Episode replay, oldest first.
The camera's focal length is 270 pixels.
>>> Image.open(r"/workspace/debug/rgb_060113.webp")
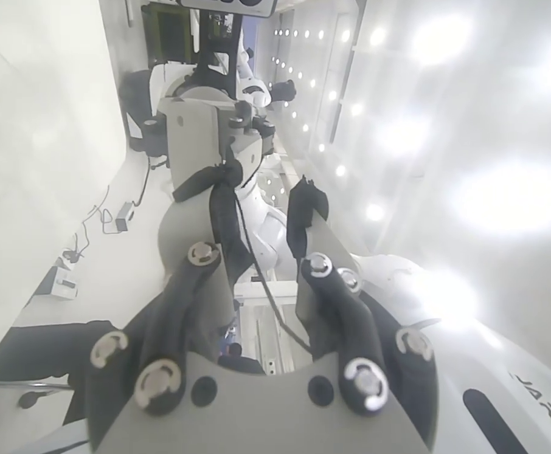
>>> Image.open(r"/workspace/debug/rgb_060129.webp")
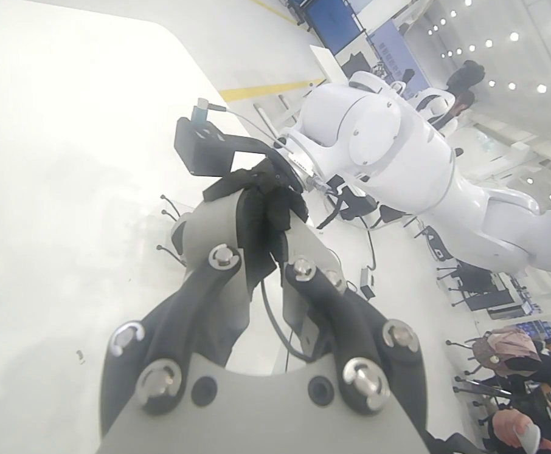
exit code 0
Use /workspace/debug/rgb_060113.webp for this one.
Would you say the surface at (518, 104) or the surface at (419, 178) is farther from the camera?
surface at (419, 178)
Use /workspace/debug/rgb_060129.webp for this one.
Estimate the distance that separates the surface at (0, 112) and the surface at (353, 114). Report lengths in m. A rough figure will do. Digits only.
0.4
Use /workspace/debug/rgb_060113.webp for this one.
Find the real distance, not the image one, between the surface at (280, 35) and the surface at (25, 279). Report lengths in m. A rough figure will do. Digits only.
7.0
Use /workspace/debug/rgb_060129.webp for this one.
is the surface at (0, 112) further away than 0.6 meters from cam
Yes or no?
No.
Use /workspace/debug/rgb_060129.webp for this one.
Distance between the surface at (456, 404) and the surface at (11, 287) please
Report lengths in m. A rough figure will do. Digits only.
3.8
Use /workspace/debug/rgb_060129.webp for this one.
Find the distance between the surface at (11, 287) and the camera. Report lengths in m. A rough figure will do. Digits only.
0.2
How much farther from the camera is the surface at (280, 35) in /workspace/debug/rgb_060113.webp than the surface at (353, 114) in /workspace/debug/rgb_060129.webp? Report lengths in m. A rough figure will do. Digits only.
5.5
